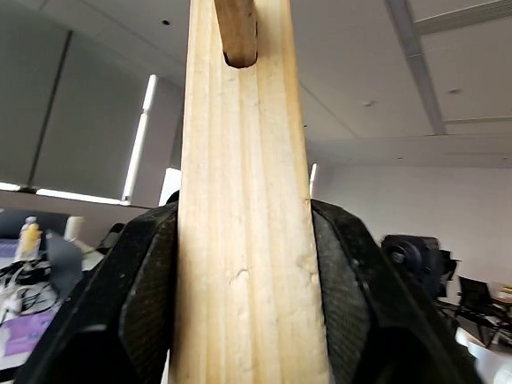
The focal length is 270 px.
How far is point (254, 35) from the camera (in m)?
0.087
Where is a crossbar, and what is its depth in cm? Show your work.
Pixel: (237, 10)
Opposite edges: (216, 15), (256, 11)
Size in the image = √((256 - 216)² + (15 - 11)²) = 40 px
True size ≈ 1.2 cm
Depth = focal length · true size / size in the image = 270 · 1.2 / 40 = 8.1 cm
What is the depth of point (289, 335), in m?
0.068
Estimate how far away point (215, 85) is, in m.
0.095
